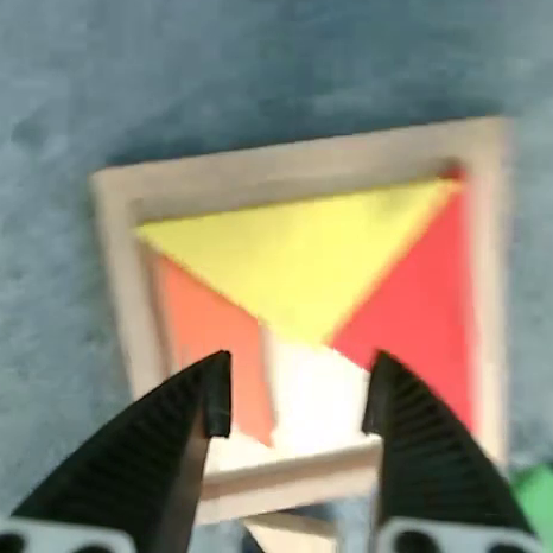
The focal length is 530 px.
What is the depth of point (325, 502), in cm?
19.2
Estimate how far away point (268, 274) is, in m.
0.159
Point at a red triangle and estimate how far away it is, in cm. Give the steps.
Location: (417, 315)
Edges: (358, 306), (471, 306)
Size in the image = 471 - 358 = 113 px
Physical size ~ 3.7 cm
Distance = focal length * physical size / size in the image = 530 * 3.7 / 113 = 17.4 cm
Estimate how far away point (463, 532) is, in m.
0.075
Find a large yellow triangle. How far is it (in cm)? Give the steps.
Location: (298, 262)
Edges: (295, 202), (316, 343)
Size in the image = sqrt((316 - 295)**2 + (343 - 202)**2) = 143 px
Physical size ~ 4.4 cm
Distance = focal length * physical size / size in the image = 530 * 4.4 / 143 = 16.3 cm
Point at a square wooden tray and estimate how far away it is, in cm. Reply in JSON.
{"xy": [140, 194], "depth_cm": 15.1}
